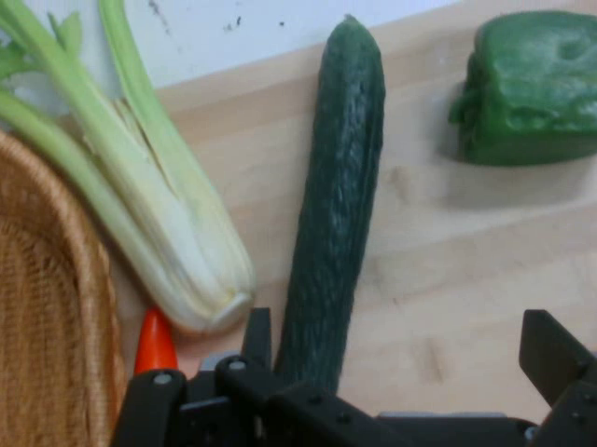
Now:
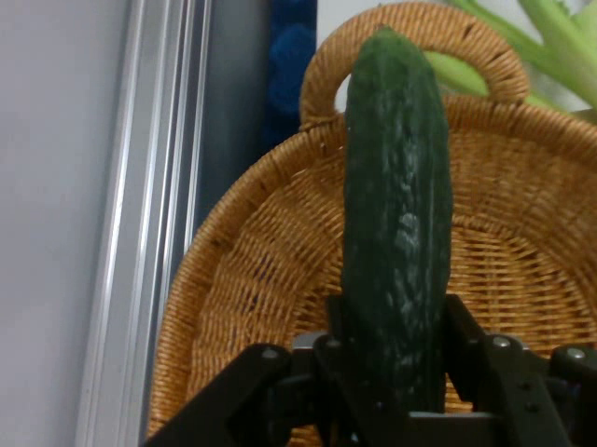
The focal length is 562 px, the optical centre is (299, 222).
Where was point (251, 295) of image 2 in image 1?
out of view
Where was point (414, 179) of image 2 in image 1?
out of view
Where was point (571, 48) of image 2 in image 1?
[41, 62]
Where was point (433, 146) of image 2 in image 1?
out of view
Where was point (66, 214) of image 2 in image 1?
out of view
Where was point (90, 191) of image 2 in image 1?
out of view
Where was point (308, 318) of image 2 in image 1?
out of view
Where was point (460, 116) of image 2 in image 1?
out of view
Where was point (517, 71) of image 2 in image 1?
out of view
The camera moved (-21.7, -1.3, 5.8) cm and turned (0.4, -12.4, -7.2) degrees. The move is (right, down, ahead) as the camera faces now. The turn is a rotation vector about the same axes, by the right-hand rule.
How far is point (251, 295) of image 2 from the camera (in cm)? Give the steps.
Same point in image 1: out of view, so can't triangulate
Estimated depth ~ 32.4 cm
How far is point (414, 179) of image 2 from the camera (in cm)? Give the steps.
Same point in image 1: out of view, so can't triangulate
Estimated depth ~ 14.9 cm
